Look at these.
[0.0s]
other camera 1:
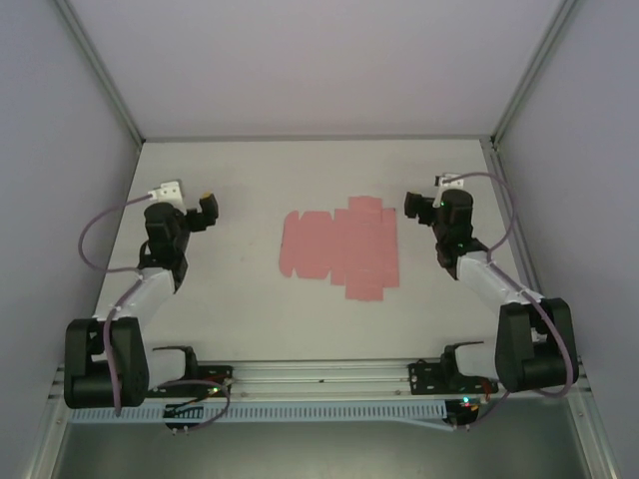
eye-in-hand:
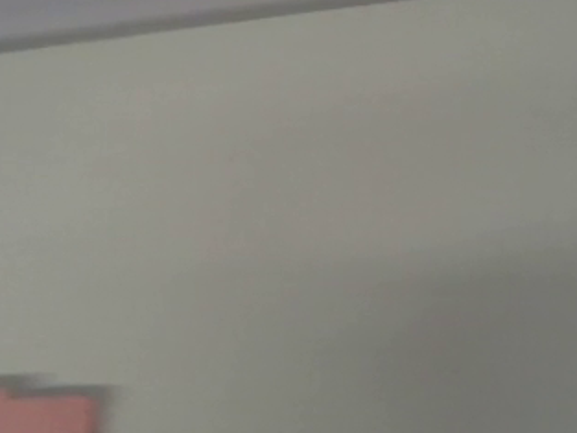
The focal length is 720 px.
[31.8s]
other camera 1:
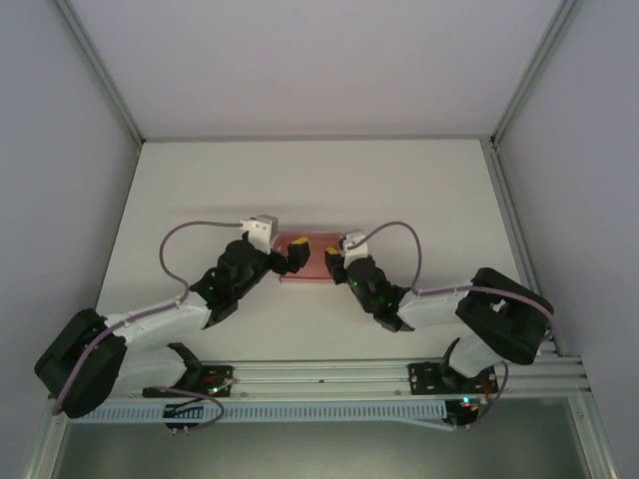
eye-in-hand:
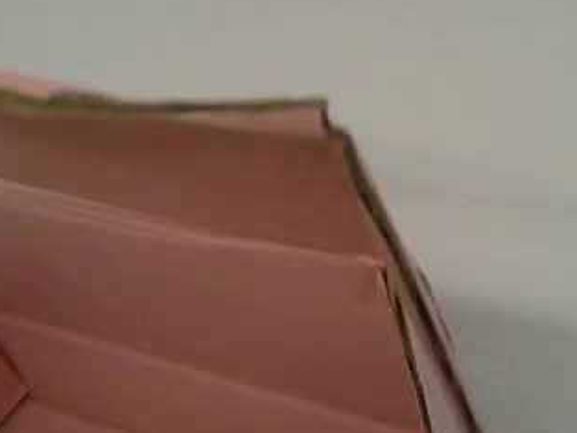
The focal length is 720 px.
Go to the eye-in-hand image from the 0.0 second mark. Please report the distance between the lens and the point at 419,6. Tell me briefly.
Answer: 405 millimeters or so.
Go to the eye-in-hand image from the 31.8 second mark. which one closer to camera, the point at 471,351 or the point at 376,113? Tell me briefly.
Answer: the point at 471,351
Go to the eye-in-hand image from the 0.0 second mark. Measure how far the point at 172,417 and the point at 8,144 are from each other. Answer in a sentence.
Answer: It comes to 182 millimeters.
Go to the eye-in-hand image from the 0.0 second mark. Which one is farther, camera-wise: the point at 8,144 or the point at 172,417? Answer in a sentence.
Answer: The farther one is the point at 8,144.
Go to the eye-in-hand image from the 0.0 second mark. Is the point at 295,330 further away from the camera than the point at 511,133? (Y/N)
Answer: N
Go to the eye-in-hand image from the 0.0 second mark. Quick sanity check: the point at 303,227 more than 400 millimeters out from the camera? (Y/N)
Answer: N
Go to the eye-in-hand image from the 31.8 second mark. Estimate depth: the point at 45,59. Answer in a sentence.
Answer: The camera is 405 millimeters from the point at 45,59.
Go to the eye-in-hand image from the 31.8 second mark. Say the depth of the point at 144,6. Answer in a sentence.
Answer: I'd estimate 439 millimeters.
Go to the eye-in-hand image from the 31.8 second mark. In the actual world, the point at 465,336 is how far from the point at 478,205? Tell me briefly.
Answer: Around 63 millimeters.
